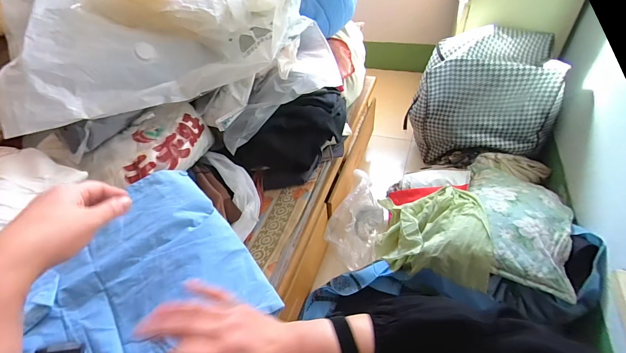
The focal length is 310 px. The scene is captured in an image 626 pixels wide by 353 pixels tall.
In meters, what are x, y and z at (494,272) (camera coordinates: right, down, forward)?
(0.540, 0.284, 0.911)

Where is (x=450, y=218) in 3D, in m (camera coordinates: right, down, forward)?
(0.475, 0.143, 1.054)

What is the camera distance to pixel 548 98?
3.961 ft

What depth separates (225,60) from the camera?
0.733 m

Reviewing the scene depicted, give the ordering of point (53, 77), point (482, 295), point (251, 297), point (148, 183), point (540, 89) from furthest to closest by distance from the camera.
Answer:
1. point (540, 89)
2. point (482, 295)
3. point (53, 77)
4. point (148, 183)
5. point (251, 297)

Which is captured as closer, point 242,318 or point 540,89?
point 242,318

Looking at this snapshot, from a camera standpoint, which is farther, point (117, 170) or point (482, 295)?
point (482, 295)

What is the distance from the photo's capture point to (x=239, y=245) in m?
0.475

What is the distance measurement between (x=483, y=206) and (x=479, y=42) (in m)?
0.724

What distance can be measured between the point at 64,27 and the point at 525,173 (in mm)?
1582

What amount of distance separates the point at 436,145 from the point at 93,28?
1381mm

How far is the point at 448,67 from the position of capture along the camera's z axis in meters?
1.290

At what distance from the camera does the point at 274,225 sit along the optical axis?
85.1cm

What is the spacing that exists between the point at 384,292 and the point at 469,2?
131.4cm

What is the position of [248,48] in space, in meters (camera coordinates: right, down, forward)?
(-0.146, -0.290, 0.695)

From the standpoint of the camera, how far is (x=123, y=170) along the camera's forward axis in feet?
2.100

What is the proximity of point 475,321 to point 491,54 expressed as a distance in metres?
1.268

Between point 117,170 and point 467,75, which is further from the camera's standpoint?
point 467,75

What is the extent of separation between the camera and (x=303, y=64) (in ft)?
2.792

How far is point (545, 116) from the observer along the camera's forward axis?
1254 mm

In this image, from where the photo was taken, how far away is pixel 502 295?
0.948m

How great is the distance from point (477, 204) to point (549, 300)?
1.072 feet

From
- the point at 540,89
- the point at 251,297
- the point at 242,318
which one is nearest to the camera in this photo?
the point at 242,318
